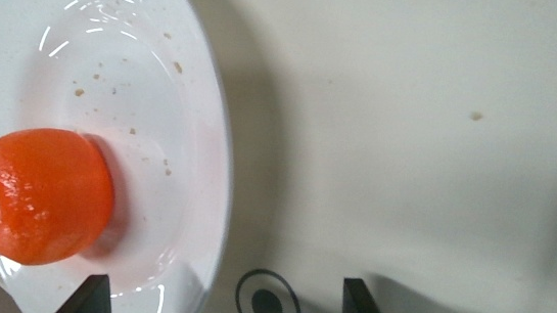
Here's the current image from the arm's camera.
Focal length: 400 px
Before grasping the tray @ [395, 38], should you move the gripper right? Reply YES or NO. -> YES
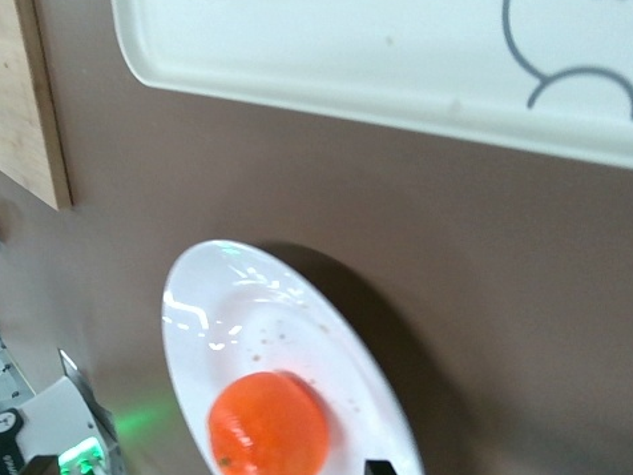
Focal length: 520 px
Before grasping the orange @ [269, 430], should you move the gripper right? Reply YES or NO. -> YES
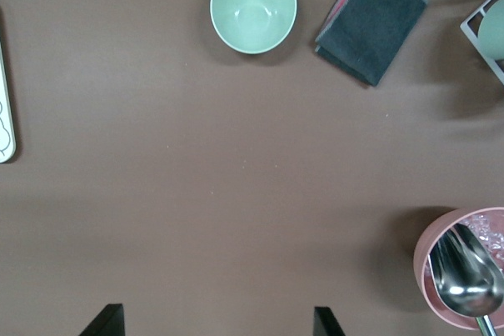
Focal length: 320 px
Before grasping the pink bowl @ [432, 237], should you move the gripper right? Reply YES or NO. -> YES
